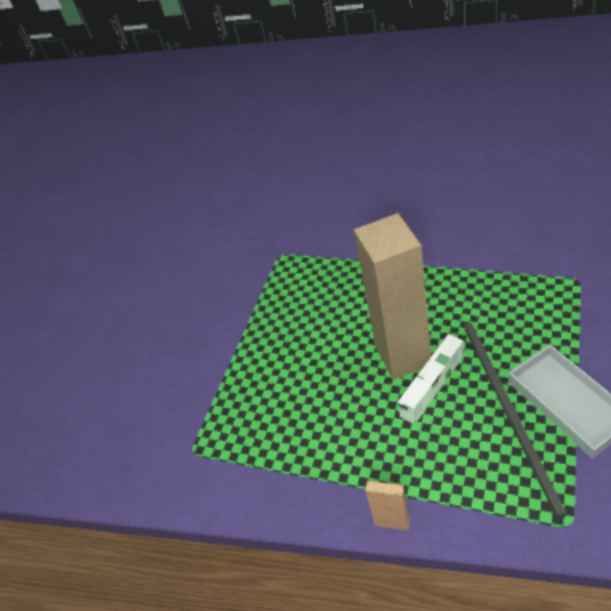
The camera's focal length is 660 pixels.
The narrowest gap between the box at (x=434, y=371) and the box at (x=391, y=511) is 11.2 centimetres.
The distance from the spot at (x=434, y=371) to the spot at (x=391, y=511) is 17.6 centimetres.
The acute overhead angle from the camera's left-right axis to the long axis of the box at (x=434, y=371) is 52 degrees.
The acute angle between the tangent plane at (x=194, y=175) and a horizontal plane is 0 degrees.
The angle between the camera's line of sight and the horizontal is 47 degrees.
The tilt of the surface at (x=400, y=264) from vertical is 0 degrees.
